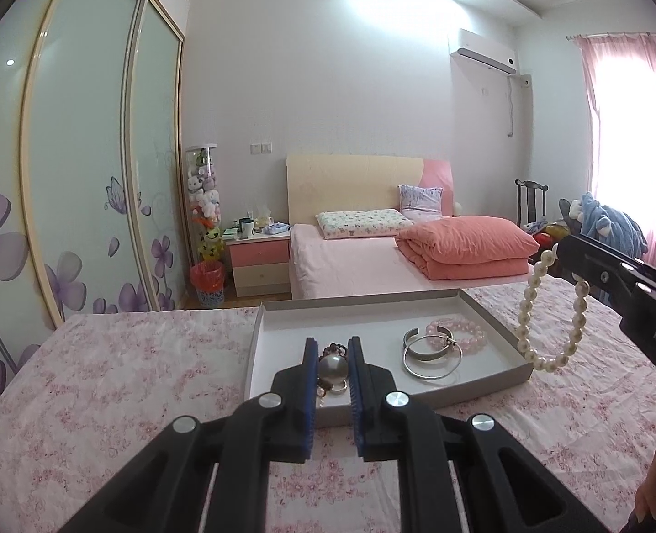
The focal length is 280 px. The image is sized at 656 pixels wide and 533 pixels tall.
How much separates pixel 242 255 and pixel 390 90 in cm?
185.3

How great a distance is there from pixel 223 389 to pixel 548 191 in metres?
3.20

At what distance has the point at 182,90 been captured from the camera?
5.726ft

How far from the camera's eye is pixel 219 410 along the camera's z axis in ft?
0.81

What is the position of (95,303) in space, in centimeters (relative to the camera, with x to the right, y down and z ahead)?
(-99.0, 14.4, 87.9)

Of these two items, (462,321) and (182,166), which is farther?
(182,166)

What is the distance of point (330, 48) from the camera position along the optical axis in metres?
1.84

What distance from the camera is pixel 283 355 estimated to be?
33.7 cm

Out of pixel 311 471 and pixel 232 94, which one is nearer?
pixel 311 471

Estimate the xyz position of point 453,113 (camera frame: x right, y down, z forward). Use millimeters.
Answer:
(1186, -1477, 2193)

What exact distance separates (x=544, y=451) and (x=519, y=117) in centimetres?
343.0

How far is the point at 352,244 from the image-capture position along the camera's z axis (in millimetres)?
1761

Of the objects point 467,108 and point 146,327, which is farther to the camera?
point 467,108

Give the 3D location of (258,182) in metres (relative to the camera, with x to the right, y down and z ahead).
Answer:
(-0.556, -0.675, 2.147)

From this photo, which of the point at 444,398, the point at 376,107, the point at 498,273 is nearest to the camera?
the point at 444,398

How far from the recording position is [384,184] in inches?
88.52

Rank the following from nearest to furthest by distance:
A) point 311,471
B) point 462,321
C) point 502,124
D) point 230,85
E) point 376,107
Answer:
1. point 311,471
2. point 462,321
3. point 230,85
4. point 376,107
5. point 502,124

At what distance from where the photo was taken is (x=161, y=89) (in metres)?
1.42

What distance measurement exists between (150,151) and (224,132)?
702mm

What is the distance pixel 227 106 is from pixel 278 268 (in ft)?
4.53

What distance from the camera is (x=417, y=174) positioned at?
2272mm

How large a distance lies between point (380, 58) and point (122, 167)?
2.16 meters

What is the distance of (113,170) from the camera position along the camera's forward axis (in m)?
1.04
